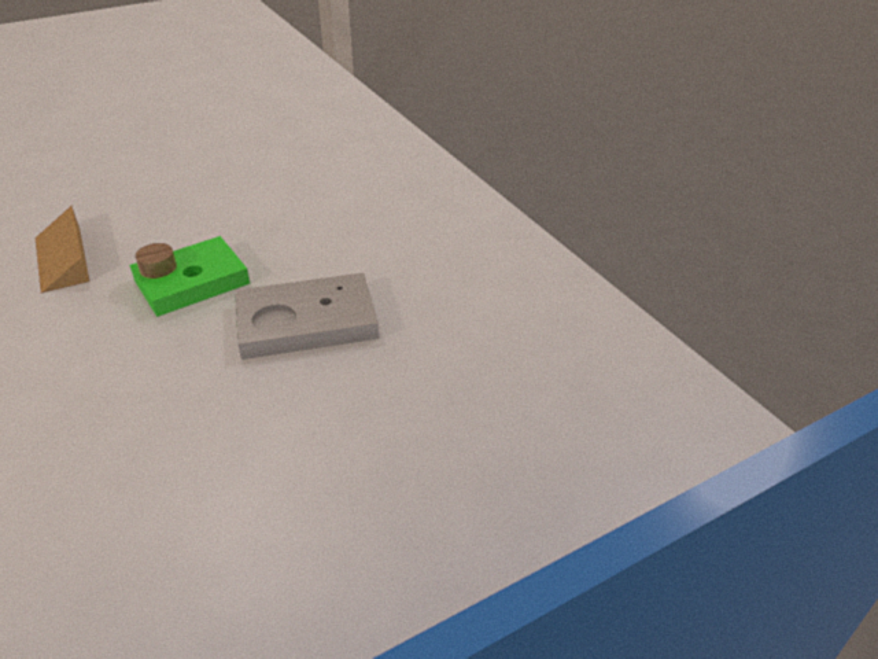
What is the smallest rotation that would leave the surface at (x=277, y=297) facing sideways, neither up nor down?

Approx. 89 degrees

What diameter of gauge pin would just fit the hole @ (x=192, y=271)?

Approx. 0.024 m

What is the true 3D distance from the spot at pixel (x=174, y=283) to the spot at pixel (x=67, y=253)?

Approx. 0.159 m

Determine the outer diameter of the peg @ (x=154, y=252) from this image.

Approx. 0.044 m

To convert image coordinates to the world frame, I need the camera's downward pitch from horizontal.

Approx. 40 degrees

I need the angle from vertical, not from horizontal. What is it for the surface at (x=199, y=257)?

Approx. 90 degrees

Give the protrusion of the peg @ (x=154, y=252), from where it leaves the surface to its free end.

Approx. 0.022 m

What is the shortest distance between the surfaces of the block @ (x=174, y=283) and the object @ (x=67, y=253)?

Approx. 0.054 m

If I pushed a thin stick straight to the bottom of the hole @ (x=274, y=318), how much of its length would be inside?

Approx. 0.007 m

